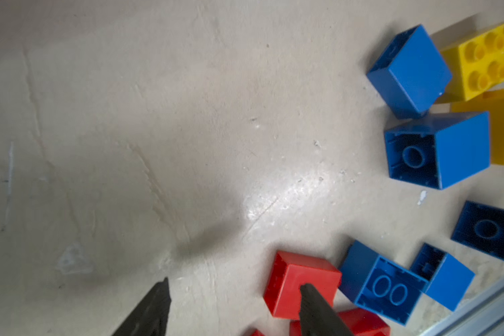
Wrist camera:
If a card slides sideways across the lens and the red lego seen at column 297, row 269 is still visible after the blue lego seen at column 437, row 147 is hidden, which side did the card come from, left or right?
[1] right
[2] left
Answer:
1
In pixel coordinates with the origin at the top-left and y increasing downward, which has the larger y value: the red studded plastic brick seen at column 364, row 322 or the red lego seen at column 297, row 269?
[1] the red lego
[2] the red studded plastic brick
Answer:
2
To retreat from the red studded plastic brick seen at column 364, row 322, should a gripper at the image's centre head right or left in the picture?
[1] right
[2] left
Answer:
2
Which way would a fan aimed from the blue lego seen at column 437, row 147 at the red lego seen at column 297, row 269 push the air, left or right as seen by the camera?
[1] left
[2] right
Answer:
1
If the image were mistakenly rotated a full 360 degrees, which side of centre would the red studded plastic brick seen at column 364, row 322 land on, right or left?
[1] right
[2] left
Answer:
1
